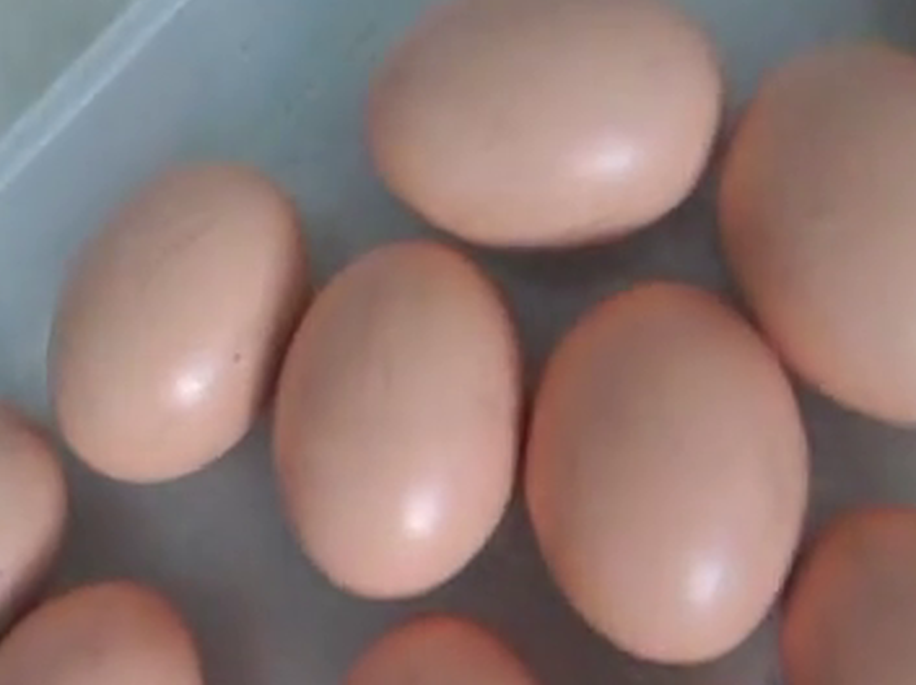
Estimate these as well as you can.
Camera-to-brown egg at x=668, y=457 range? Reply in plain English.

The estimated depth of the brown egg at x=668, y=457 from the camera is 0.186 m.

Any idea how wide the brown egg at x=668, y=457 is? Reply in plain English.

The estimated width of the brown egg at x=668, y=457 is 0.041 m.

